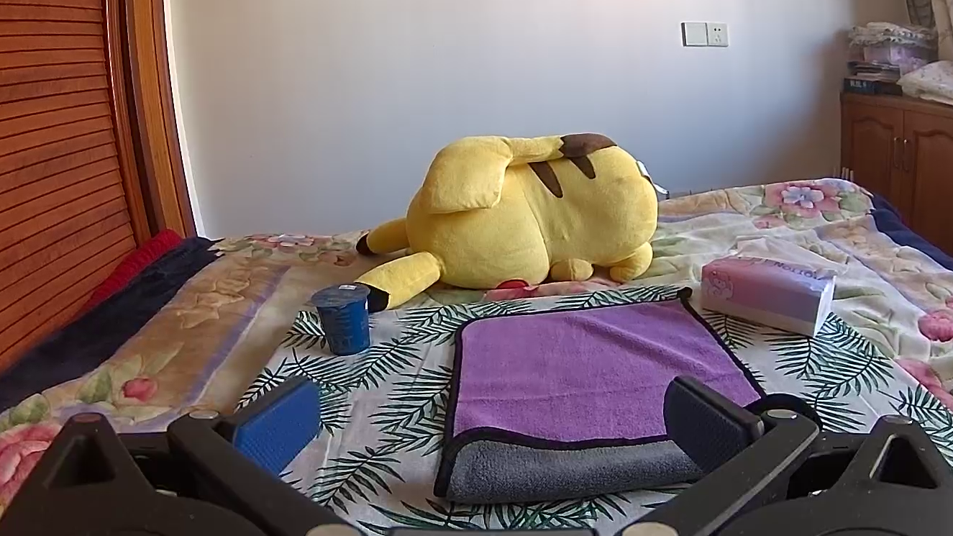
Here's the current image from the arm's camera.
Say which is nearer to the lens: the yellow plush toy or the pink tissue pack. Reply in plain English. The pink tissue pack is the nearer one.
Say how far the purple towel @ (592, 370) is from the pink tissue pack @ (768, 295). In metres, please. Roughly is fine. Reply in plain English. 0.23 m or so.
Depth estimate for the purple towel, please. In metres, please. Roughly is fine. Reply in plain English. It's 0.51 m away.
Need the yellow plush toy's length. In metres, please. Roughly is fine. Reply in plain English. About 0.38 m.
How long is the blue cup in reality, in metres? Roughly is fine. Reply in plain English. close to 0.08 m
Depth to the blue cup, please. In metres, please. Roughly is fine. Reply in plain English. 0.57 m, roughly.
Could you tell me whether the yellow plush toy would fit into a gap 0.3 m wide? yes
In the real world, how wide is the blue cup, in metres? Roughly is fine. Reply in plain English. I'd say 0.06 m.
